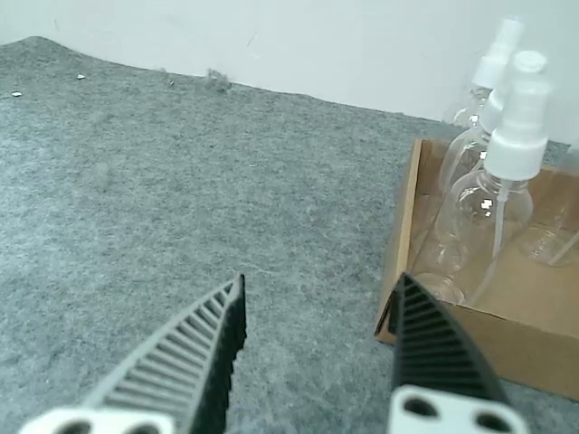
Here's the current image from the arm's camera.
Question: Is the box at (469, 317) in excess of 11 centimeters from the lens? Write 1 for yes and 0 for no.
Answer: 1

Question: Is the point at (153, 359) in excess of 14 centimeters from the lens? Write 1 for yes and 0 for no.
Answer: 0

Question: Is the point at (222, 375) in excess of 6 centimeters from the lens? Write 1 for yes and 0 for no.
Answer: 1

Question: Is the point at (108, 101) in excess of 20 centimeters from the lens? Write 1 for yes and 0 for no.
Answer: 1

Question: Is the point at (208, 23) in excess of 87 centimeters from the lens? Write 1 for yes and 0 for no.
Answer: 0

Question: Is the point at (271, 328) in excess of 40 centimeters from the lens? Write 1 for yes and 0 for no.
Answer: 0

